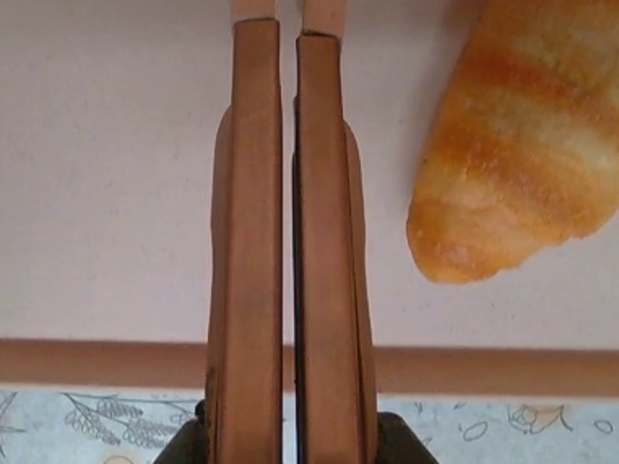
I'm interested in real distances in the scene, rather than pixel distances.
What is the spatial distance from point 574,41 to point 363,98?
0.189ft

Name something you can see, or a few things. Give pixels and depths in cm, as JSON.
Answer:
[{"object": "striped croissant", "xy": [614, 85], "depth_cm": 13.8}, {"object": "pink tray", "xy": [46, 166], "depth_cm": 18.1}]

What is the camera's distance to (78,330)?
18.9 centimetres

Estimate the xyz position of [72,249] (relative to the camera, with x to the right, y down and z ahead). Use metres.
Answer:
(-0.071, 0.005, 0.185)

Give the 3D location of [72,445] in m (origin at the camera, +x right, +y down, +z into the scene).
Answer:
(-0.076, 0.069, 0.198)

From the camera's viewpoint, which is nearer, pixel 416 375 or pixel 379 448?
pixel 379 448

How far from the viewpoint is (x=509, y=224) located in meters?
0.154

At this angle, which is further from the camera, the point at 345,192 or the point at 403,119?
the point at 403,119

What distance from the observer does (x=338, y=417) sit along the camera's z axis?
0.079 m

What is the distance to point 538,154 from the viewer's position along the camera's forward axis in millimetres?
146

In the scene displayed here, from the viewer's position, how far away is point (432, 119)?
18.0 centimetres

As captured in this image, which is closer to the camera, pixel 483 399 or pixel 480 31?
pixel 480 31

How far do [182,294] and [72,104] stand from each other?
0.064m

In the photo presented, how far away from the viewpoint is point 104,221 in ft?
0.604

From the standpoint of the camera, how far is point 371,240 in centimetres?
18.6

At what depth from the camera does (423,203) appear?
164 millimetres

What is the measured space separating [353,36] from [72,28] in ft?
0.260

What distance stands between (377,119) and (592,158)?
0.193ft
